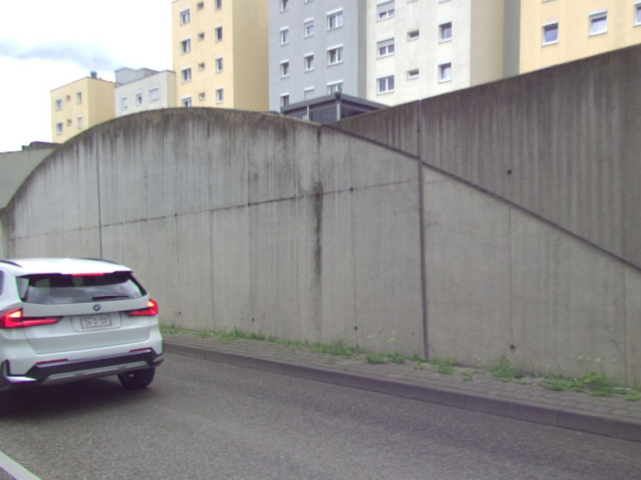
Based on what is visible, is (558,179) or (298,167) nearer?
(558,179)

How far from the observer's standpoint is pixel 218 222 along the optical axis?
11.0 meters

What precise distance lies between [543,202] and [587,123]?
0.91 m

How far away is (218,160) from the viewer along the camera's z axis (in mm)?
10915

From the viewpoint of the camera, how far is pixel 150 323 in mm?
6241

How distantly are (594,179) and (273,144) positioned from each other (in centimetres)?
545

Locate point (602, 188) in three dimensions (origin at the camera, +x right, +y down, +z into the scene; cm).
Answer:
(283, -51, 556)

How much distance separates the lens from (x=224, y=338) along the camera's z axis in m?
8.98

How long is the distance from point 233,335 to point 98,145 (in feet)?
25.9

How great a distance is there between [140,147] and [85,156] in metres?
3.10

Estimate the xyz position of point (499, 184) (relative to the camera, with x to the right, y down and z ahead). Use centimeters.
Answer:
(205, -62, 648)

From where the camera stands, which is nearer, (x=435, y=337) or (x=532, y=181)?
(x=532, y=181)

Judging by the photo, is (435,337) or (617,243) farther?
(435,337)

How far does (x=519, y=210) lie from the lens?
20.7ft

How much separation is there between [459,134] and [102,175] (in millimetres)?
10557

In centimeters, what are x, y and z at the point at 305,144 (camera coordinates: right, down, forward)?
(-21, -143, 909)

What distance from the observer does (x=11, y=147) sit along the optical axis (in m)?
31.0

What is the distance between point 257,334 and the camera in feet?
29.8

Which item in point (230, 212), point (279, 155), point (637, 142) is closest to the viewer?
point (637, 142)

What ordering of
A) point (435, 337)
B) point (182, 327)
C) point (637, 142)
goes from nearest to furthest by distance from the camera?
1. point (637, 142)
2. point (182, 327)
3. point (435, 337)

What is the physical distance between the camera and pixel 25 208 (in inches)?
757

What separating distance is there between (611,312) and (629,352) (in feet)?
1.34

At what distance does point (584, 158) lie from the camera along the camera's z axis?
5737 mm
